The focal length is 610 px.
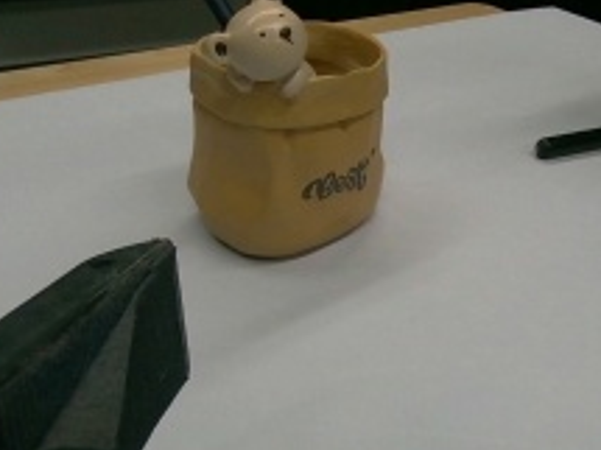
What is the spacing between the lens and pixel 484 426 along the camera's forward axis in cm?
18.7

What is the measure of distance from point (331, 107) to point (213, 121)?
45 mm

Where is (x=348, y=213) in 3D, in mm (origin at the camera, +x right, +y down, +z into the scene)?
(21, -5, 263)

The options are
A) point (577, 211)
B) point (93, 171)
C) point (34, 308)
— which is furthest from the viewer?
point (93, 171)

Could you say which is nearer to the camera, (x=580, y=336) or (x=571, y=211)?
(x=580, y=336)

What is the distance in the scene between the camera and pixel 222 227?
257 mm

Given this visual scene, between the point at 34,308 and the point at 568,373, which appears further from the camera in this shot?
the point at 568,373

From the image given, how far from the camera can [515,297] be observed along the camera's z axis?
0.239 meters

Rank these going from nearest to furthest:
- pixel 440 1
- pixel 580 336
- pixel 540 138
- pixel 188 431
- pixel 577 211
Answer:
pixel 188 431, pixel 580 336, pixel 577 211, pixel 540 138, pixel 440 1

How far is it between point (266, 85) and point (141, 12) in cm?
160.6

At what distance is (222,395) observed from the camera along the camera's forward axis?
0.203m

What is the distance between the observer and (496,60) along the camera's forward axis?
47.5cm

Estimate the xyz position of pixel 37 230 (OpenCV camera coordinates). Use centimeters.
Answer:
(-10.8, 0.3, 28.0)

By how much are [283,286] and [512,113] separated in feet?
0.751

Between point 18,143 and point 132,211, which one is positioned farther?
point 18,143

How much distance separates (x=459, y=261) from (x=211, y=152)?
0.113 m

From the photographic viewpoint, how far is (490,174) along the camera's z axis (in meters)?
0.323

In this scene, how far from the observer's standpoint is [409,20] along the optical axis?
597 millimetres

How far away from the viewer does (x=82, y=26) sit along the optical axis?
1.638m

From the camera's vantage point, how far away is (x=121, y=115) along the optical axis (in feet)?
1.233

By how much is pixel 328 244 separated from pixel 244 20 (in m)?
0.104

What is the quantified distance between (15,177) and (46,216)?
4.2cm

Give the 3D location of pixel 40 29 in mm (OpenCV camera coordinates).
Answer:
(-604, -465, 1591)
